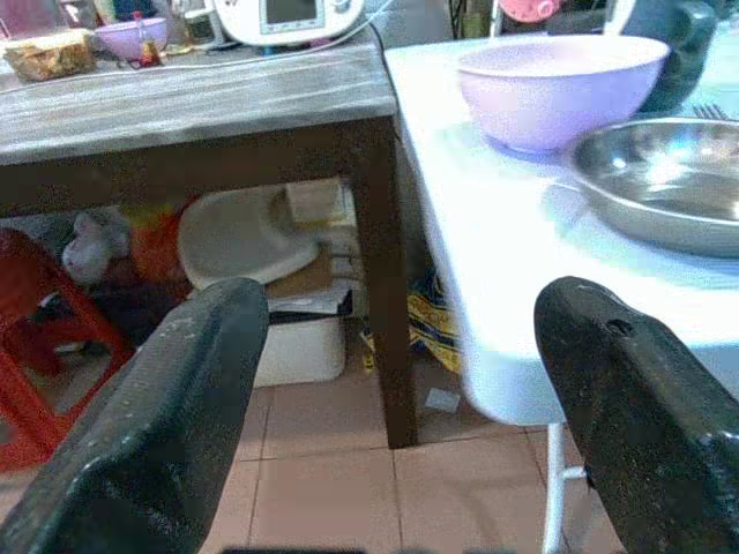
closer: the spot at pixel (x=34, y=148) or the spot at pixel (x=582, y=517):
the spot at pixel (x=34, y=148)
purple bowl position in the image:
(x=560, y=87)
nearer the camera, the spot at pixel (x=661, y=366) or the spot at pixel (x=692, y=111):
the spot at pixel (x=661, y=366)
